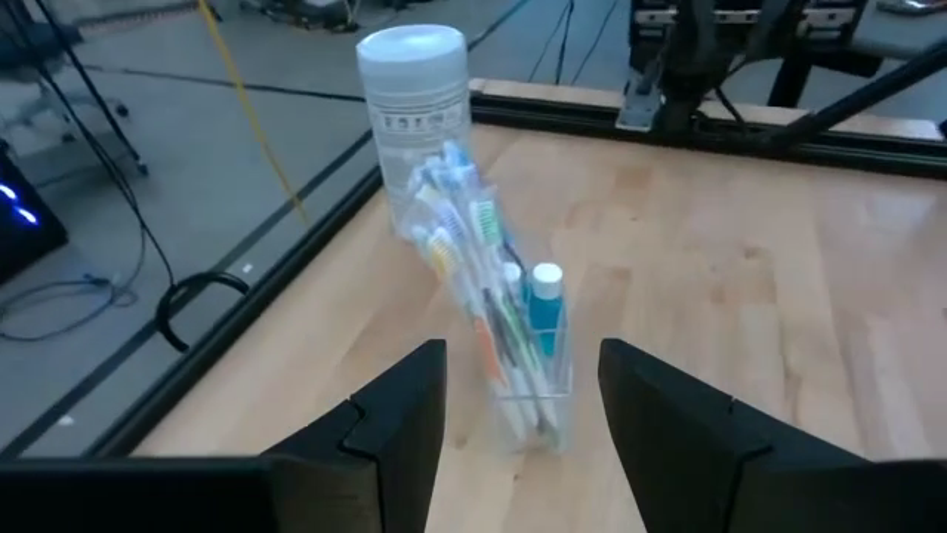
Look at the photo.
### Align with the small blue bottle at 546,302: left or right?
Right.

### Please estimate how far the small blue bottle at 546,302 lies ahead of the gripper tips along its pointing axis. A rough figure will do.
Approx. 25 cm.

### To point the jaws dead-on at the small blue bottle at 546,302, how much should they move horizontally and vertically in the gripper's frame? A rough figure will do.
Right 4 cm; down 10 cm.

